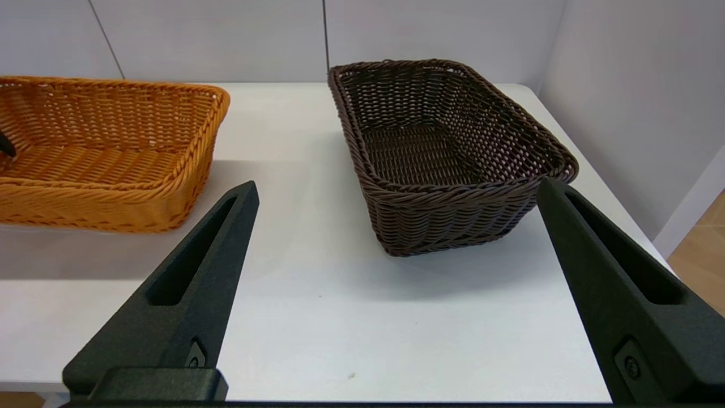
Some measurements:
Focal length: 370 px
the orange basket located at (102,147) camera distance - 46.9 centimetres
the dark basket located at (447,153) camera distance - 47.5 centimetres
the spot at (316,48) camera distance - 63.6 centimetres
